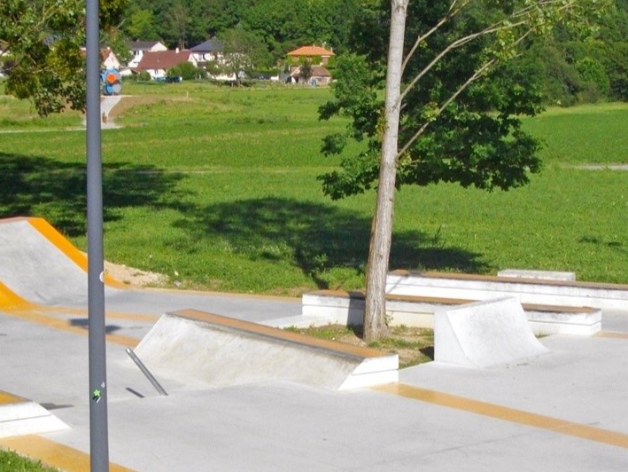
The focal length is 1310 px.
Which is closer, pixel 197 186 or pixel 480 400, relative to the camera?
pixel 480 400

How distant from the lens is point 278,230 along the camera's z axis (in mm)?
29858

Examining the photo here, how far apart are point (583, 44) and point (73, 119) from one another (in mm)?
65325

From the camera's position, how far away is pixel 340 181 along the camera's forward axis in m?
20.6

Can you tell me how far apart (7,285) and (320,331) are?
6.09m

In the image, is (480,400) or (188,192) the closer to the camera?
(480,400)

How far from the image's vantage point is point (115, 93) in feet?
36.5

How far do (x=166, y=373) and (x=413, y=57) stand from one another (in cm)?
719

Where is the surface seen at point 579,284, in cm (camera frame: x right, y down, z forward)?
(388, 70, 1898)

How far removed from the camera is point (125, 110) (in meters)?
76.4

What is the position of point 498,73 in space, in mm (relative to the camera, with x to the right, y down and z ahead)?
(2819, -2471, 20119)

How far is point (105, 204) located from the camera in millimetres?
35128

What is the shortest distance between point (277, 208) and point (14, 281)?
13.0 meters

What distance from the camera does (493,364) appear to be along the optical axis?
15112mm

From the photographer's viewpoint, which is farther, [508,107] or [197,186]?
[197,186]

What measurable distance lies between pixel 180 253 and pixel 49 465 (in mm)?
14947

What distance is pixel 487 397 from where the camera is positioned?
13.6 meters

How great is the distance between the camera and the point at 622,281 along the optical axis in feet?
72.4

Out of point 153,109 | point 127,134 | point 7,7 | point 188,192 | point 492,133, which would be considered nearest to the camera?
point 492,133

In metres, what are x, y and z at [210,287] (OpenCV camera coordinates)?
(-1.77, 0.90, 22.58)

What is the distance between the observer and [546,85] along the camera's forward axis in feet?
71.7

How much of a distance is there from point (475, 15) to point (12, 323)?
8.23 m

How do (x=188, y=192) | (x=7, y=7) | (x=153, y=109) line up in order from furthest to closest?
1. (x=153, y=109)
2. (x=188, y=192)
3. (x=7, y=7)
